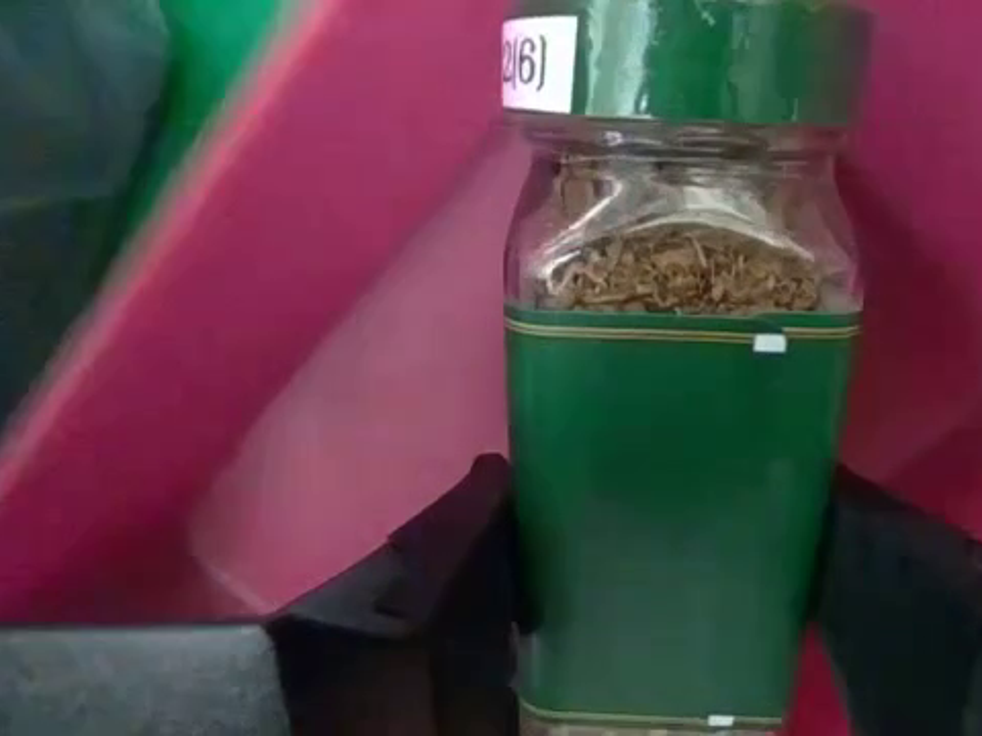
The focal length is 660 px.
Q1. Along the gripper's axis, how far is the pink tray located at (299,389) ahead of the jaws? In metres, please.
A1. About 0.037 metres.

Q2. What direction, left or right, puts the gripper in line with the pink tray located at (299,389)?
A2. Left.

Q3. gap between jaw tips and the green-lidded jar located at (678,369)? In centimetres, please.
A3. About 3.9 centimetres.

